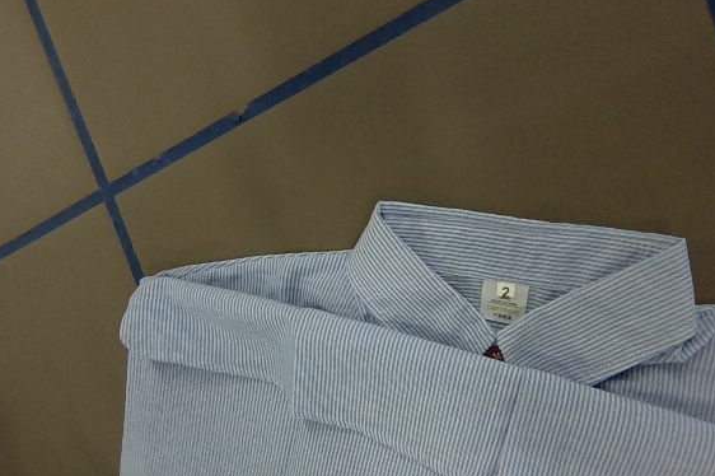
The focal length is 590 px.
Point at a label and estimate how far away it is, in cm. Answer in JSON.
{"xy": [504, 298], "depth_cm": 33.3}
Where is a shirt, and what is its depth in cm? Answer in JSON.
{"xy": [328, 446], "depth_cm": 37.9}
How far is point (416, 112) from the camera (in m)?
0.335
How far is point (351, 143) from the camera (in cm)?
35.2
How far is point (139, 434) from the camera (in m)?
0.435
